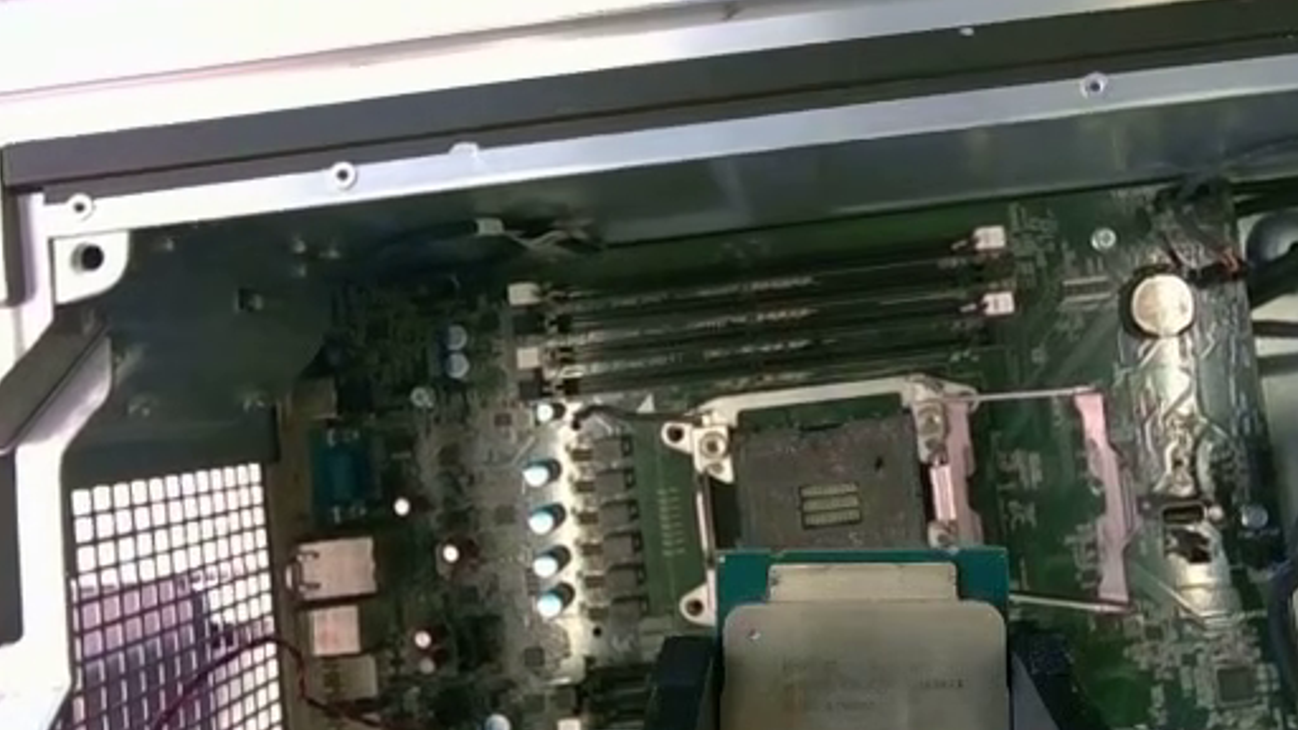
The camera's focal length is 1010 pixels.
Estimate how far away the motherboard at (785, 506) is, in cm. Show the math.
True size ≈ 30.4 cm
Opposite edges: (304, 529), (1269, 484)
Apparent size = √((1269 - 304)² + (529 - 484)²) = 966 px
Distance from the camera = focal length × true size / apparent size = 1010 × 30.4 / 966 = 31.8 cm
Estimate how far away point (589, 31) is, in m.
0.363
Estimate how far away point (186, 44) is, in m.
0.363
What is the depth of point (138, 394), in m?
0.217
